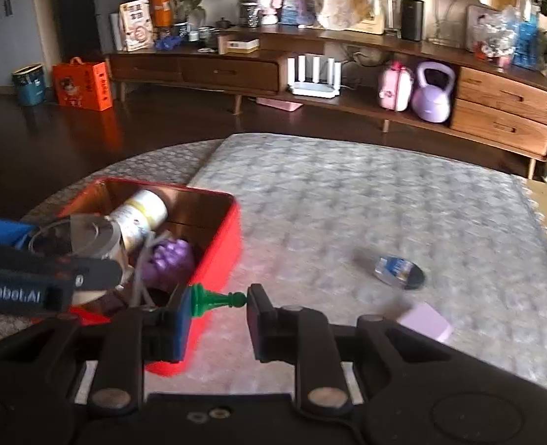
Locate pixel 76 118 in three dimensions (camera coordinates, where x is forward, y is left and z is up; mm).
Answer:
(2047, 1251, 666)

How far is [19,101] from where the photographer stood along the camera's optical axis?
2408mm

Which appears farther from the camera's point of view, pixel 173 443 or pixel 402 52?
pixel 402 52

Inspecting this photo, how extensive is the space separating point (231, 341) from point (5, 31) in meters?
3.419

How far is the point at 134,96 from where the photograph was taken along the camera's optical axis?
227.3 centimetres

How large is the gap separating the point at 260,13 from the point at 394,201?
166.7 centimetres

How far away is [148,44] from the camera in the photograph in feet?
6.632

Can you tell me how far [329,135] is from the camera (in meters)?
1.793

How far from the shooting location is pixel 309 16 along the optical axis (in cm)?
172.1

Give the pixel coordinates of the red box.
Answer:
(224, 238)

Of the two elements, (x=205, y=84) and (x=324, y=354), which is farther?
(x=205, y=84)

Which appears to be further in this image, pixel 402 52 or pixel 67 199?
pixel 402 52

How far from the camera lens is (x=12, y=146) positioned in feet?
5.970

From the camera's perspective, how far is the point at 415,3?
1.442 metres

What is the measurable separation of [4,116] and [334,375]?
3.137 m

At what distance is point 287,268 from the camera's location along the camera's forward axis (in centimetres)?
39.0

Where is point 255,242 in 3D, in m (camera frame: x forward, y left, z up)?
(0.421, 0.021, -0.023)

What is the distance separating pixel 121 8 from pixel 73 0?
1.382 ft
